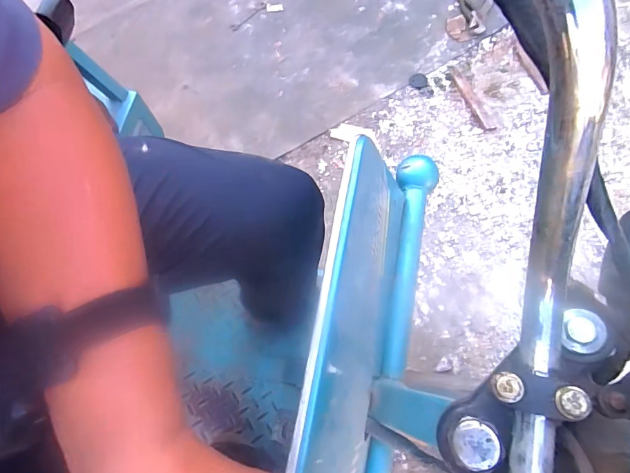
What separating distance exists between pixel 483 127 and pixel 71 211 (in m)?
1.233

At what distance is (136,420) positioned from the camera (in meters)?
0.178

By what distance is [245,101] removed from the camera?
4.265ft

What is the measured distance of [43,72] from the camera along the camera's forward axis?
0.196 metres

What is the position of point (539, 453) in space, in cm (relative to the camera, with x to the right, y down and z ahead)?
(12.7, 12.3, 22.3)

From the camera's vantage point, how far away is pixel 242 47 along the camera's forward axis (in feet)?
4.322

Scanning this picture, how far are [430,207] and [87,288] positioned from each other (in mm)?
1055

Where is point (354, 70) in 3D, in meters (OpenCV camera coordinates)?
(0.128, -0.536, 1.272)

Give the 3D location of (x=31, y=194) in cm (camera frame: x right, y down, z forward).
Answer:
(-14.0, -2.1, 19.4)

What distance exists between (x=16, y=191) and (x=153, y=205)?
166 mm

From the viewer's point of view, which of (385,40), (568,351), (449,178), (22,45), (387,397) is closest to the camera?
(22,45)

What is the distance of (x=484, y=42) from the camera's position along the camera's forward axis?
128.6 cm

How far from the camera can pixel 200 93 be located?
1302 millimetres

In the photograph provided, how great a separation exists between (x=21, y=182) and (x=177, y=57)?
4.217 ft

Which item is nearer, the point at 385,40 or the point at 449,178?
the point at 449,178

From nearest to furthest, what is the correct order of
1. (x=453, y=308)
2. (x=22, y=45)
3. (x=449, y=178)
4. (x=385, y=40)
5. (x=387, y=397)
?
1. (x=22, y=45)
2. (x=387, y=397)
3. (x=453, y=308)
4. (x=449, y=178)
5. (x=385, y=40)

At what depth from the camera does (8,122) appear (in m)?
0.191

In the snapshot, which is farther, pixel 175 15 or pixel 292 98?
pixel 175 15

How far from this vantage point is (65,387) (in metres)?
0.179

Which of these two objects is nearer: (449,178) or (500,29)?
(449,178)

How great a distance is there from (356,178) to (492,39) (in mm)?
1257

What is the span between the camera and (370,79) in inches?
49.59
